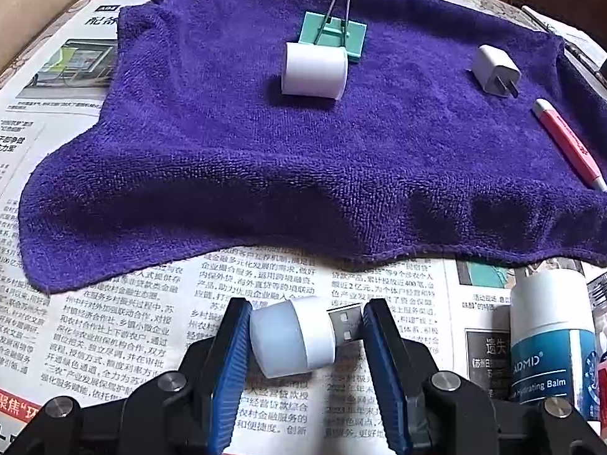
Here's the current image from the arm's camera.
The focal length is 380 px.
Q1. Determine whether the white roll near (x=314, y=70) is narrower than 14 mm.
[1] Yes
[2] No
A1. [2]

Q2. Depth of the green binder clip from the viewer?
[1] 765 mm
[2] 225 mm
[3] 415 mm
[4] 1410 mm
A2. [2]

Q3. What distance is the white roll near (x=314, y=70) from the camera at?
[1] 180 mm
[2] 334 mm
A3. [1]

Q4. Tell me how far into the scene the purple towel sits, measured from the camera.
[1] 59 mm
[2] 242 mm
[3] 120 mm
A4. [3]

